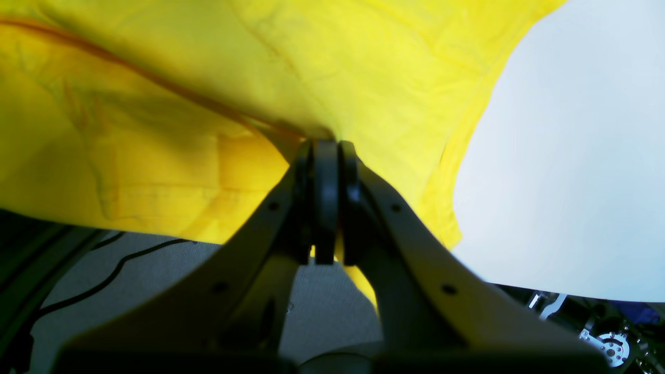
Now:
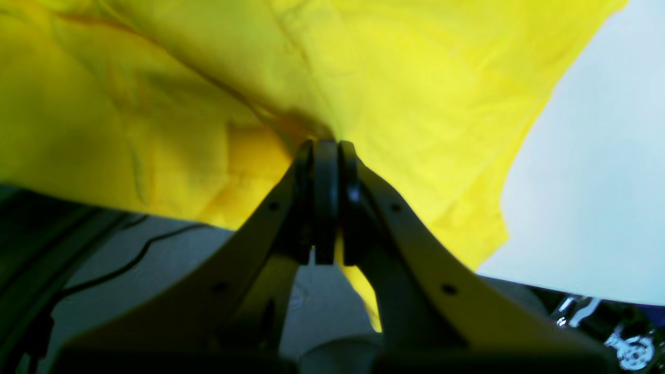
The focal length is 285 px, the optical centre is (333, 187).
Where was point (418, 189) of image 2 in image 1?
hidden
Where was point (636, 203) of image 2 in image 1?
[581, 201]
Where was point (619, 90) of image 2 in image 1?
[550, 99]
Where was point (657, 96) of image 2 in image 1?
[587, 103]
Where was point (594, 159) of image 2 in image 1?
[536, 162]
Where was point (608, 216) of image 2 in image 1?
[556, 214]
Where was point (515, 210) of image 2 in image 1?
[469, 212]
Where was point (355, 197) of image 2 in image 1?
on the gripper
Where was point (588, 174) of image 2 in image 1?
[533, 176]
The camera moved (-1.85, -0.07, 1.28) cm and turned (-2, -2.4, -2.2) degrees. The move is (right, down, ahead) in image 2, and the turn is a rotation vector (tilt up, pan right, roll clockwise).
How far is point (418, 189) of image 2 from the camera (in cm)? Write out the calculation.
Same point in image 1: hidden, so can't triangulate
Estimated depth ≈ 17.9 cm
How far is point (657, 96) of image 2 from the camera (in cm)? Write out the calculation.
Same point in image 1: (587, 103)
Lens distortion: too large to triangulate
Estimated depth ≈ 18.9 cm
